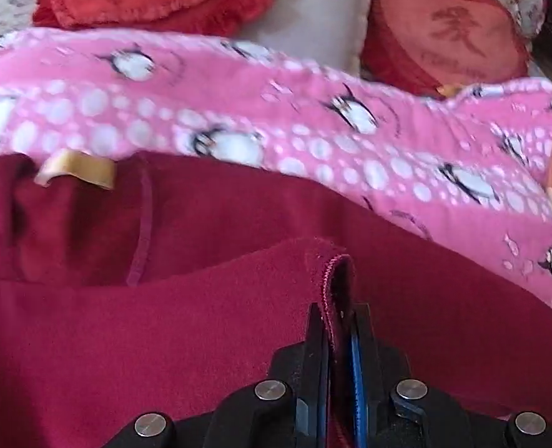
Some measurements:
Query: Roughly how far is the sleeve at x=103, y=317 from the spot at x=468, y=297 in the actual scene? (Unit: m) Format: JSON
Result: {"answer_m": 0.20}
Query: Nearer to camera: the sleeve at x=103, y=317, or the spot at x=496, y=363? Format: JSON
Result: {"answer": "sleeve at x=103, y=317"}
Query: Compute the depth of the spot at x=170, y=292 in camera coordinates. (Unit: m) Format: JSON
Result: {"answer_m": 0.15}
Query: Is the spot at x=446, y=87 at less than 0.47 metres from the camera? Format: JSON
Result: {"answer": false}
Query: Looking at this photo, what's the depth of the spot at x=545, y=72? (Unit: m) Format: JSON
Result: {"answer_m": 0.93}
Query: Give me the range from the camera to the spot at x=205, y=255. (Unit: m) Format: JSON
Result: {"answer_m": 0.21}
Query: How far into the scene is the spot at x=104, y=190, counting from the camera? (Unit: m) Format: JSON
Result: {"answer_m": 0.21}
